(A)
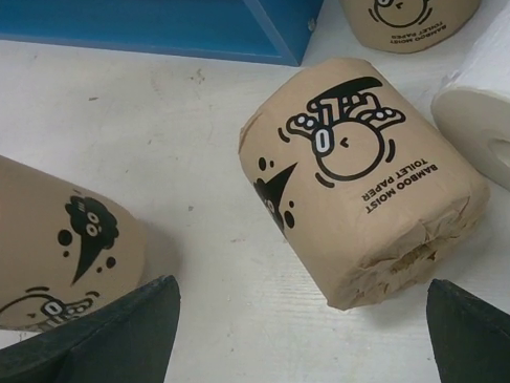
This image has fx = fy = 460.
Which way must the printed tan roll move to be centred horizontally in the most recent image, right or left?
Left

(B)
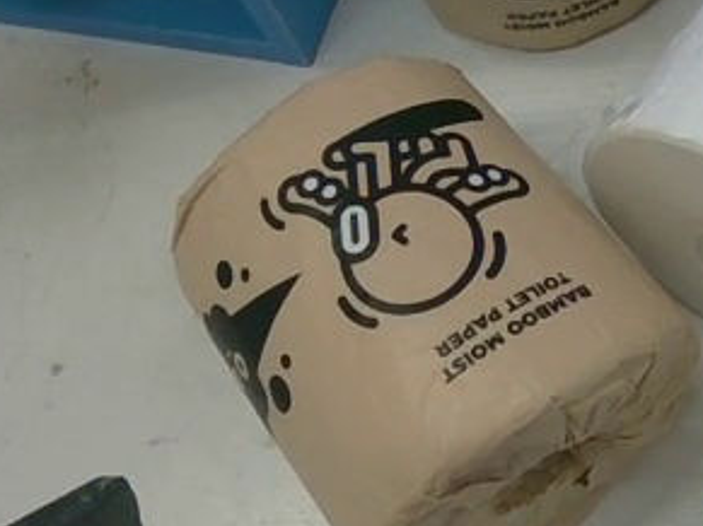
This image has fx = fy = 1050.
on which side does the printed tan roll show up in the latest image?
Right

